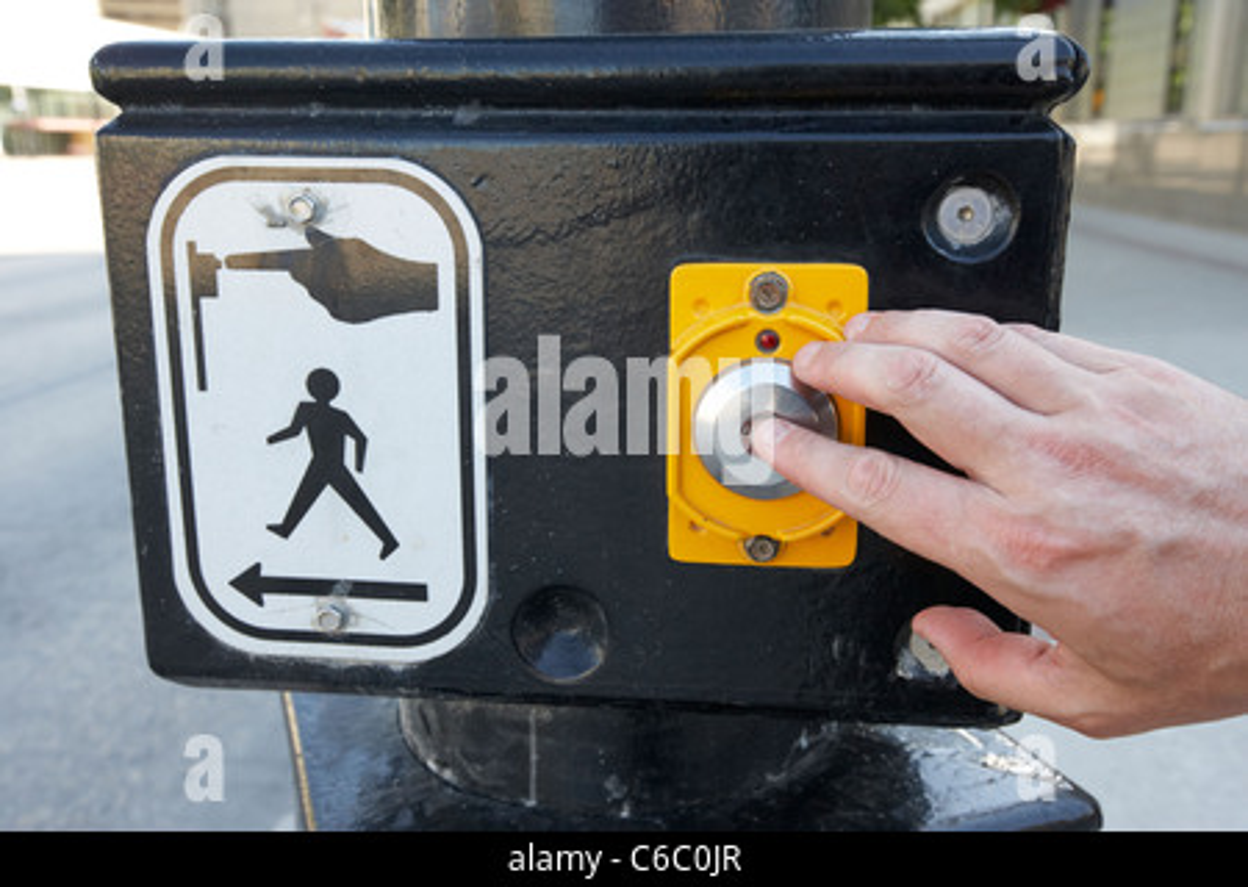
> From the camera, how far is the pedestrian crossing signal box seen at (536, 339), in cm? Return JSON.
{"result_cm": 61.4}
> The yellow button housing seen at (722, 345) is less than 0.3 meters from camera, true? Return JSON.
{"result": false}
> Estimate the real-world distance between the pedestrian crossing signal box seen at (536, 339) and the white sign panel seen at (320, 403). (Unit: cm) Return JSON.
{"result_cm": 8.1}
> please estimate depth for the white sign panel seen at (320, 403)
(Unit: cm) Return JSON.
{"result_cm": 62.6}
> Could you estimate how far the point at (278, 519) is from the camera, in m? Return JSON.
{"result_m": 0.642}
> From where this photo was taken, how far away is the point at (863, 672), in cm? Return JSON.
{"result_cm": 63.9}
